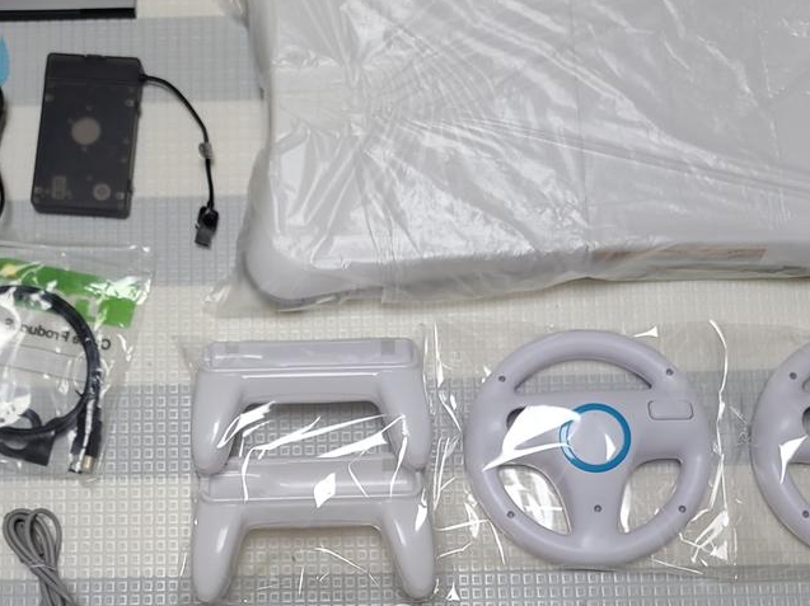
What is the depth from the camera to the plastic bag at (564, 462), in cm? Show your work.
Opposite edges: (437, 447), (725, 447)
Actual span across the line of sight ≈ 21.5 cm
Apparent span = 725 − 437 = 288 px
Focal length ≈ 1180 px
Distance from the camera = focal length × actual span / apparent span = 1180 × 21.5 / 288 = 88.1 cm
